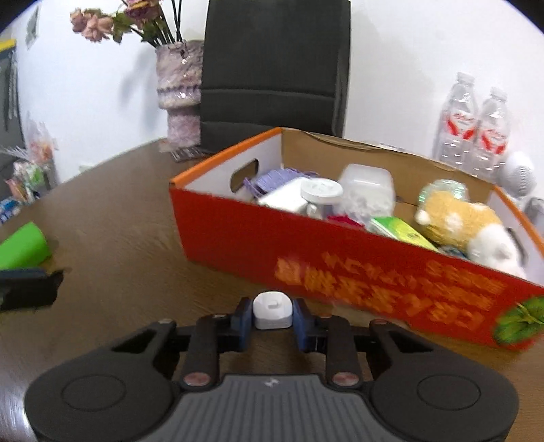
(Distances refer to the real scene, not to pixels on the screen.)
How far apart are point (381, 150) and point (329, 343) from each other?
29.5 cm

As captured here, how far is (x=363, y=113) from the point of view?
40.3 centimetres

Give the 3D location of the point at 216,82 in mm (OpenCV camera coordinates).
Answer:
(-94, -293, 377)

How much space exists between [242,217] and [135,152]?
0.50 m

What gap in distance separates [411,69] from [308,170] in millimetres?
284

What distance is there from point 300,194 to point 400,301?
0.451 ft

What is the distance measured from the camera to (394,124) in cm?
38.7

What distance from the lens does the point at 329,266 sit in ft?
0.50

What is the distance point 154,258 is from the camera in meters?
0.21

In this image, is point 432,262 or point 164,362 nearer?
point 164,362

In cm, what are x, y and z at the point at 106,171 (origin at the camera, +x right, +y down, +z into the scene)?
(-32.5, -15.0, 41.4)

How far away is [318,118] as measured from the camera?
0.34 metres

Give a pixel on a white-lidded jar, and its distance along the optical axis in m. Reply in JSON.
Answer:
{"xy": [321, 194], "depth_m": 0.224}

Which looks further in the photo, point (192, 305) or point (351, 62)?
point (351, 62)

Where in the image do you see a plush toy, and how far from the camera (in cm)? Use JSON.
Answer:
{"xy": [466, 224], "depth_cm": 19.0}

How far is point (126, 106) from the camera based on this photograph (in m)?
0.65

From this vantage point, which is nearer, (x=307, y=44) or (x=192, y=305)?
(x=192, y=305)

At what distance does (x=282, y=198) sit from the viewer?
0.780 feet

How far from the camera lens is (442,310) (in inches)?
5.30

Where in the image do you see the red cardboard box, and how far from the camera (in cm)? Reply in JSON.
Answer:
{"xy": [340, 262], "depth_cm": 14.6}
